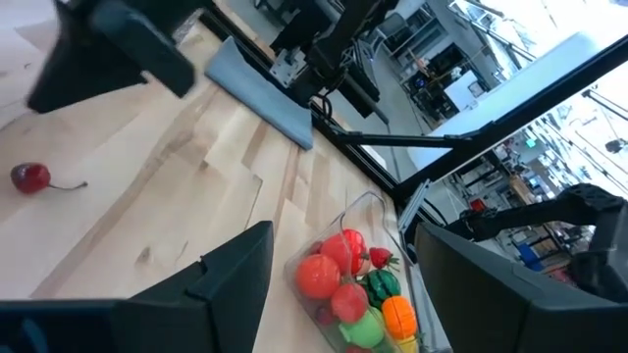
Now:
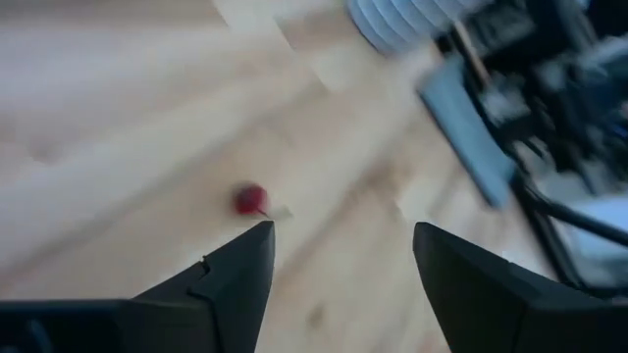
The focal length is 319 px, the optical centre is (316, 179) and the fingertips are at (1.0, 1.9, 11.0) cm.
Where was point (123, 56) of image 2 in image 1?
out of view
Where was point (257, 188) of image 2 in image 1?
[38, 166]
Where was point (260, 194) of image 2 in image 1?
[40, 171]
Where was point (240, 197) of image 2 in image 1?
[18, 177]
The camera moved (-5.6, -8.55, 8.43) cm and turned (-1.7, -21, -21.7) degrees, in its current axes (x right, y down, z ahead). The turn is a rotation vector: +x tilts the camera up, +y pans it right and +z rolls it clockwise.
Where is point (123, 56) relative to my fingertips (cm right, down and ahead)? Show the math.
In image 1: out of view, so can't triangulate
Depth by eye ≈ 19.9 cm
Right of the camera ≈ -12.2 cm
Down from the camera ≈ -7.8 cm
From the fingertips = (right, down, depth) - fingertips = (-12.2, -7.8, 19.9) - (1.0, 1.9, 11.0) = (-13.2, -9.7, 8.9) cm
Between the fingers? no
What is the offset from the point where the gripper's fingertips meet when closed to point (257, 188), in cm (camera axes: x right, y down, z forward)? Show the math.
In image 1: (38, 166)
Lens distortion: small
Without the rotation = (38, 166) rotated by (1.7, 21, 21.7) degrees = (217, 97)
Parallax in y = 97 - 188 = -91 px
Pixels from centre = 97 - 179 = -82 px
Depth = (focal length × move down - pixels from centre × move ahead) / parallax = (319 × (-8.55) - (-82) × 8.43) / (-91) = (-2727.45 - (-691.26)) / (-91) = -2036.19 / (-91) = 22.4 cm
Right of the camera = (x - centre x) × depth / focal length = (257 - 316) × 22.4 / 319 = -4.1 cm
Down from the camera = (y - centre y) × depth / focal length = (188 - 179) × 22.4 / 319 = 0.6 cm
From the fingertips = (right, down, depth) - fingertips = (-4.1, 0.6, 22.4) - (1.0, 1.9, 11.0) = (-5.1, -1.3, 11.4) cm
Between the fingers? no
